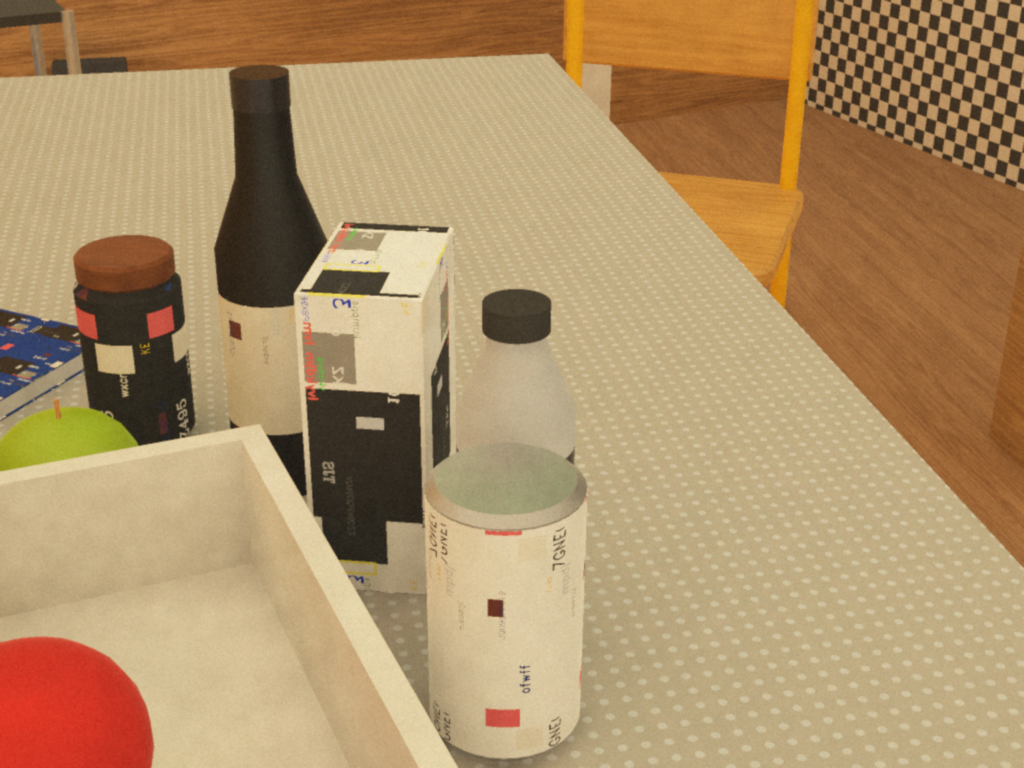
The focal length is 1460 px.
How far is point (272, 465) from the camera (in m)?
0.691
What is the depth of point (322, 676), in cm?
63.0
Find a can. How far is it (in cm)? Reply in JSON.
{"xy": [505, 598], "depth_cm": 57.6}
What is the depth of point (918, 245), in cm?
351.4
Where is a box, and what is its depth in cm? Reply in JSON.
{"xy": [377, 393], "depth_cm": 67.8}
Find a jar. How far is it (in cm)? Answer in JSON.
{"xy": [134, 336], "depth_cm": 81.5}
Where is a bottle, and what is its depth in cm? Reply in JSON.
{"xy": [265, 264], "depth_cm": 74.8}
